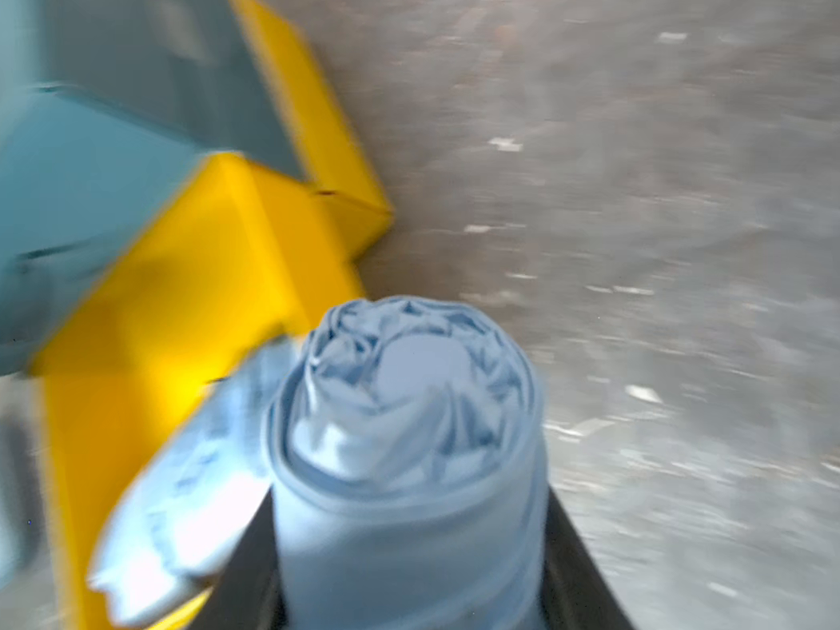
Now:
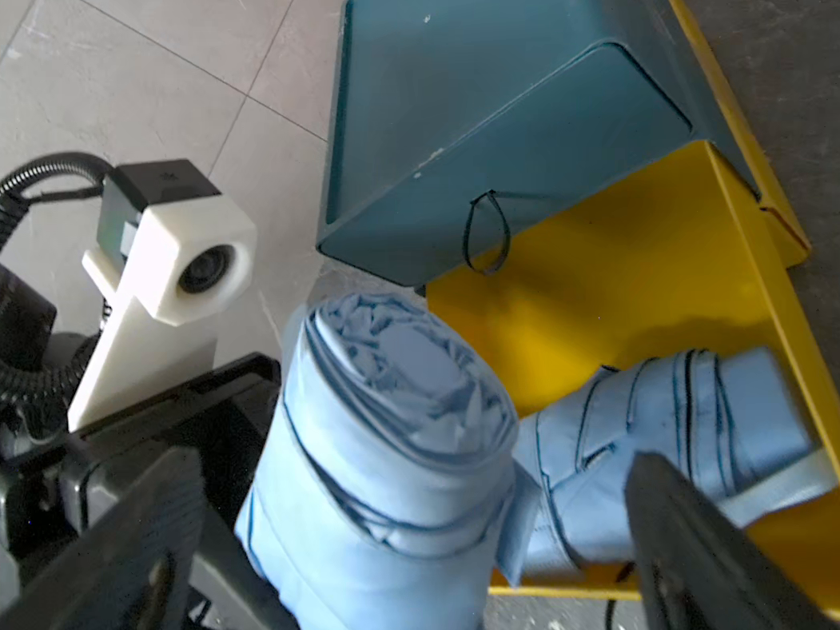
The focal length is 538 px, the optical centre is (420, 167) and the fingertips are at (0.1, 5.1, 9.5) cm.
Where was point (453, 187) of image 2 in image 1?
out of view
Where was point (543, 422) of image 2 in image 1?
[159, 461]
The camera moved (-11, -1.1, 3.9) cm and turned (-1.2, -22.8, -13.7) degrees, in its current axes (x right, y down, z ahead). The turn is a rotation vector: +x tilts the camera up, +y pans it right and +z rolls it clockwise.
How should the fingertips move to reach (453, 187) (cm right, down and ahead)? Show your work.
In image 1: out of view, so can't triangulate
Estimated depth ≈ 26.1 cm
Right of the camera = (x − centre x) × depth / focal length = (453 − 420) × 26.1 / 538 = 1.6 cm
Down from the camera = (y − centre y) × depth / focal length = (187 − 167) × 26.1 / 538 = 1.0 cm
From the fingertips = (right, down, depth) − fingertips = (1.6, 1.0, 26.1) − (0.1, 5.1, 9.5) = (1.5, -4.1, 16.6) cm
Is that point where the fingertips would close? no
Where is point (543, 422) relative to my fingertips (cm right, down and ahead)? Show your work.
In image 1: (159, 461)
Lens distortion: small
With the camera's turn undone = (159, 461) rotated by (1.2, 22.8, 13.7) degrees = (339, 376)
Disparity in x = 339 − 543 = -204 px
Pixels from centre = 339 − 420 = -81 px
Depth = (focal length × move right − pixels from centre × move ahead) / disparity = (538 × (-11) − (-81) × 3.9) / (-204) = (-5918 − (-315.9)) / (-204) = -5602.1 / (-204) = 27.5 cm
Right of the camera ≈ 6.3 cm
Down from the camera ≈ 12.2 cm
From the fingertips = (right, down, depth) − fingertips = (6.3, 12.2, 27.5) − (0.1, 5.1, 9.5) = (6.2, 7.1, 18.0) cm
Is that point where the fingertips would close? no
